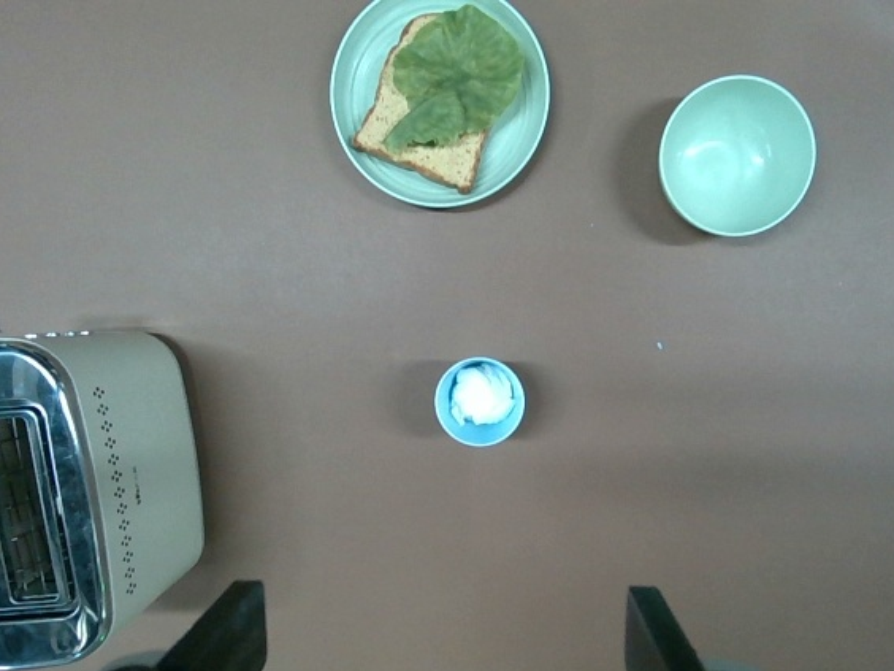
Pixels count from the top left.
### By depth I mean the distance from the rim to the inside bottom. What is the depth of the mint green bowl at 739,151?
3.3 cm.

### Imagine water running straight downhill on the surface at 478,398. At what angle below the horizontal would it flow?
6 deg.

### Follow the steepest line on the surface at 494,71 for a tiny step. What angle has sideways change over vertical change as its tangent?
86 deg.

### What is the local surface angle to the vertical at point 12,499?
65 deg.

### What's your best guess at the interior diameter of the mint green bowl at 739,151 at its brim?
12.6 cm.

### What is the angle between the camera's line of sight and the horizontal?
85 deg.

